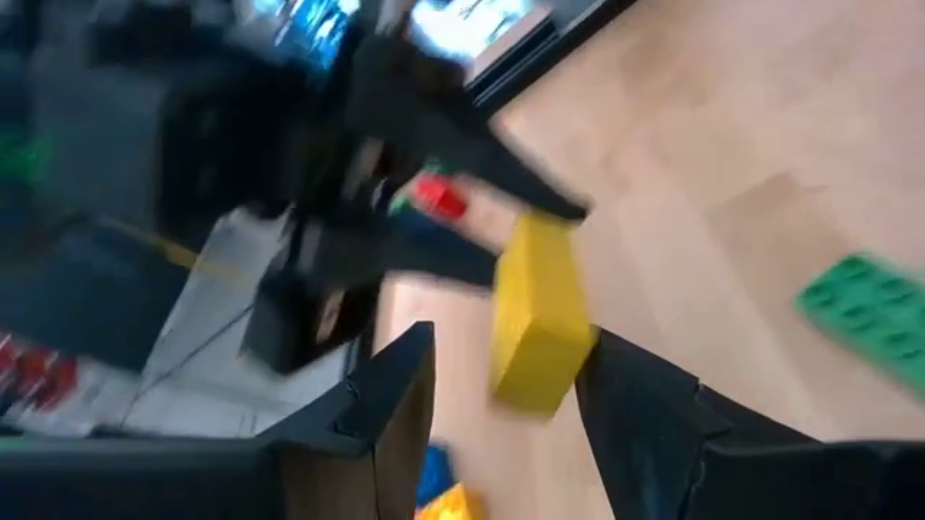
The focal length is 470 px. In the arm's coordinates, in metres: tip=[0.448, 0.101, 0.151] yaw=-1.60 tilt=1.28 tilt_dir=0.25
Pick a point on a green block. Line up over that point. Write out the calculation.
Green block: pixel (862, 302)
Spot straight below the gripper: (509, 346)
Offset right in the image ≈ 0.075 m
Offset up in the image ≈ 0.055 m
Image right, in the arm's axes = (cos(yaw), sin(yaw)) = (cos(-1.60), sin(-1.60)) = (-0.029, -1.000)
Image up, in the arm's axes = (-sin(yaw), cos(yaw)) = (1.000, -0.029)
Move = offset right · image right + offset up · image up = 0.075 · (-0.029, -1.000) + 0.055 · (1.000, -0.029) = (0.053, -0.077) m
New position = tip + move = (0.448, 0.101) + (0.053, -0.077) = (0.501, 0.024) m
Distance to move = √(0.053² + (-0.077)²) = 0.093 m
Lined up before moving (within 0.02 m)? 0.093 ≥ 0.02, so no
